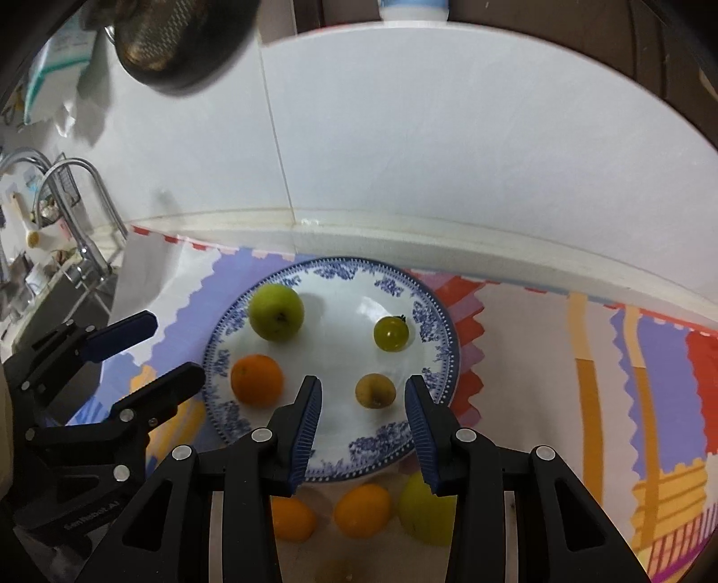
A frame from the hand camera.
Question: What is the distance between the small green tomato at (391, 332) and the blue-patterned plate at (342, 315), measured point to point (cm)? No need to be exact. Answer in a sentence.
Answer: A straight line from the small green tomato to the blue-patterned plate would be 6 cm long.

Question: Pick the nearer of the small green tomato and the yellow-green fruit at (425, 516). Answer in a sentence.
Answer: Of the yellow-green fruit at (425, 516) and the small green tomato, the one nearer the lens is the yellow-green fruit.

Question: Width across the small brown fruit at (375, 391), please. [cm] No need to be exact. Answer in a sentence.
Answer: A grasp on the small brown fruit at (375, 391) requires a jaw opening of about 3 cm.

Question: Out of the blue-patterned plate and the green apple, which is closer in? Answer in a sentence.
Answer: Of the blue-patterned plate and the green apple, the camera is closer to the green apple.

